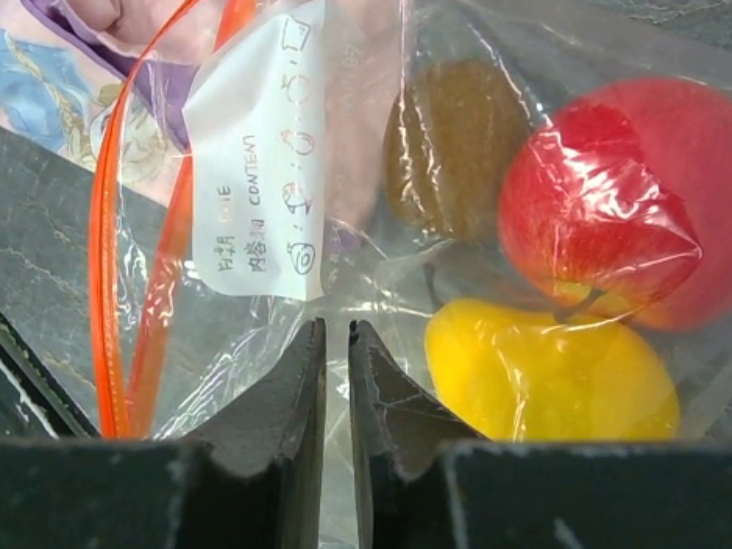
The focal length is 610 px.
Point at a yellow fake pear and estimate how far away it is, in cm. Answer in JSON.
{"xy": [525, 375], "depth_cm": 17.4}
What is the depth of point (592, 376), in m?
0.165
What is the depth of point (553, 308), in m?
0.183
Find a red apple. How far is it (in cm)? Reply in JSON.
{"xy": [643, 198], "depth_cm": 15.4}
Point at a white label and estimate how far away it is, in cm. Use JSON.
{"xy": [255, 109], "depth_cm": 19.9}
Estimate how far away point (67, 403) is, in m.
0.338
